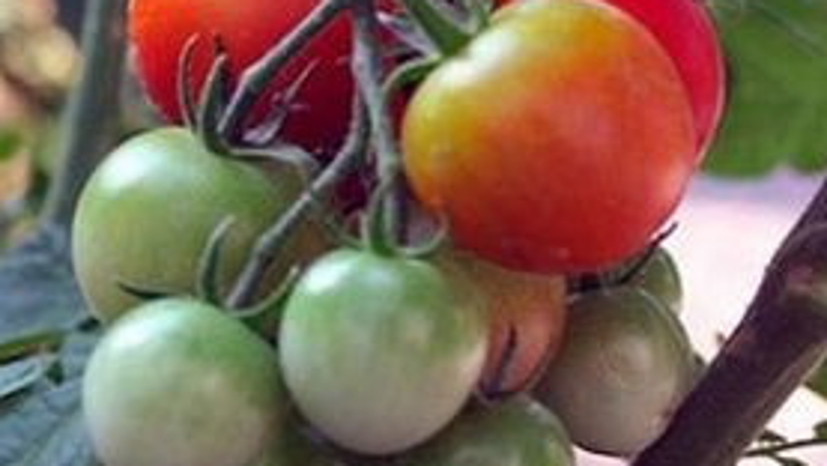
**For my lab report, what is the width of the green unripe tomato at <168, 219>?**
0.024 metres

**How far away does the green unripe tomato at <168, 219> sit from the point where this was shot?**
0.382 metres

